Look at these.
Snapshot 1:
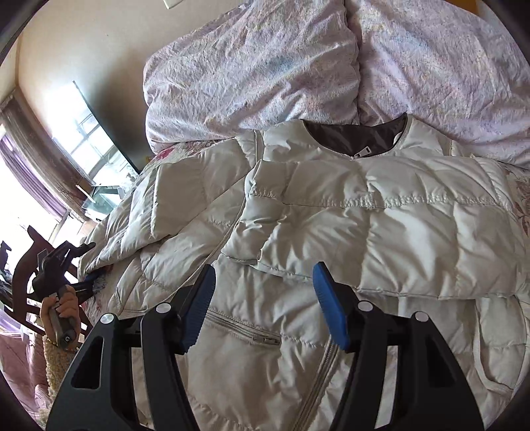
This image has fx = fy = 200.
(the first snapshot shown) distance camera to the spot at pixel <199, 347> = 6.5 inches
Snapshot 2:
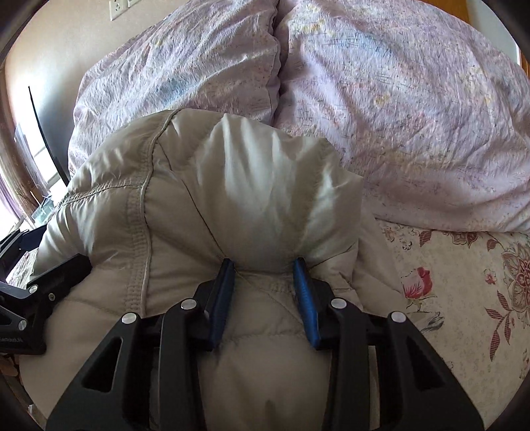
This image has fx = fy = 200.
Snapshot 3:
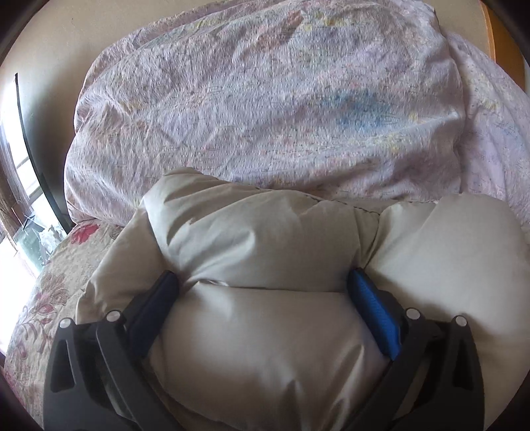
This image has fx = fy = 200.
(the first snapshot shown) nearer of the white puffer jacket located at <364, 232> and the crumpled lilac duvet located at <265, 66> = The white puffer jacket
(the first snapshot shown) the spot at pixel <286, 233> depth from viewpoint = 7.6 inches
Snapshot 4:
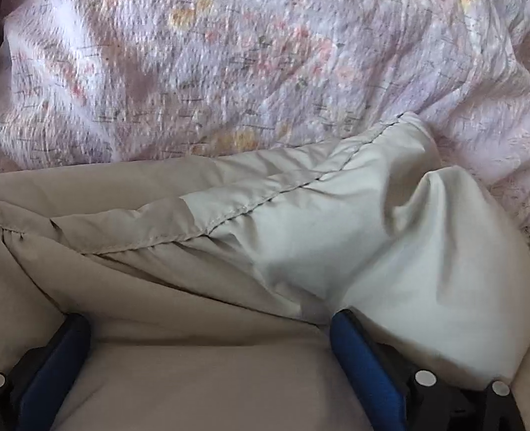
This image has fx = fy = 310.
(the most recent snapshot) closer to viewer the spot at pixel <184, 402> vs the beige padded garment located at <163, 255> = The spot at pixel <184, 402>
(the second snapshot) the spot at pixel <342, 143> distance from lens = 8.0 inches
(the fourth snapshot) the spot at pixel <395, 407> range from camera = 2.6 inches
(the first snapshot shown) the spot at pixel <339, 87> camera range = 11.6 inches
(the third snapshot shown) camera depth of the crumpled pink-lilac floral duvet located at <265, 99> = 6.3 inches
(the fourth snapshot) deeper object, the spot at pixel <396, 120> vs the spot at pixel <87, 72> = The spot at pixel <396, 120>
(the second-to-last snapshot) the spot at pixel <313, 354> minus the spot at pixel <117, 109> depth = -5.0 inches
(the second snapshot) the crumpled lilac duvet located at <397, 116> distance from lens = 6.4 inches
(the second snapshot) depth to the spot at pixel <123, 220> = 3.8 inches
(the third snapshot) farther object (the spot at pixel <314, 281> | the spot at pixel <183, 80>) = The spot at pixel <183, 80>
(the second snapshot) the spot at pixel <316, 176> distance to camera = 4.2 inches
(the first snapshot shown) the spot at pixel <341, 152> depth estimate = 11.5 inches
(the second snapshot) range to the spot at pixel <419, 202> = 7.4 inches
